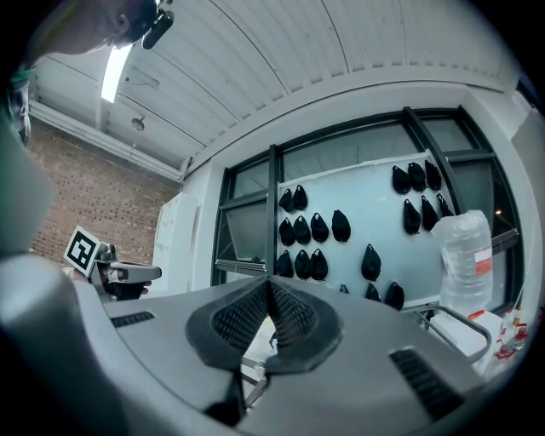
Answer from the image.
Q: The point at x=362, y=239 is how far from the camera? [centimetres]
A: around 90.7 centimetres
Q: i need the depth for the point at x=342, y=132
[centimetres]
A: around 127.5 centimetres
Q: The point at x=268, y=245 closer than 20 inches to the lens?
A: no
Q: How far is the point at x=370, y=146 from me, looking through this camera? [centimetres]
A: around 109.5 centimetres
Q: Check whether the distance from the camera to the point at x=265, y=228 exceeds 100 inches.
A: no
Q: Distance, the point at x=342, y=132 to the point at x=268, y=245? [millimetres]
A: around 1551 millimetres
